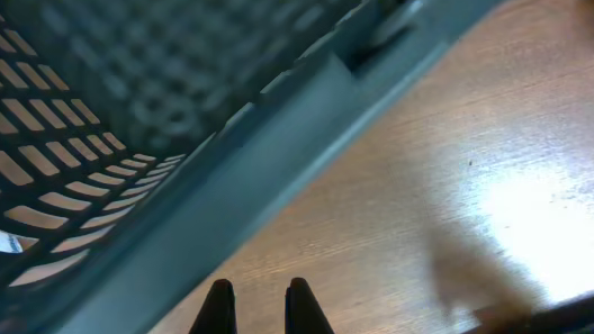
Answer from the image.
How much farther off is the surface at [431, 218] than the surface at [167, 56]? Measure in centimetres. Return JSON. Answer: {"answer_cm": 6.3}
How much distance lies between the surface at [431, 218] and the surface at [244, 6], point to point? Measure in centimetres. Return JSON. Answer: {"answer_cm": 26.6}
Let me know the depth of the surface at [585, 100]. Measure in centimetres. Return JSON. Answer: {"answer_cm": 36.9}
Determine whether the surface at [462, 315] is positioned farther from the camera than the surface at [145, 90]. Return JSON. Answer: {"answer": true}
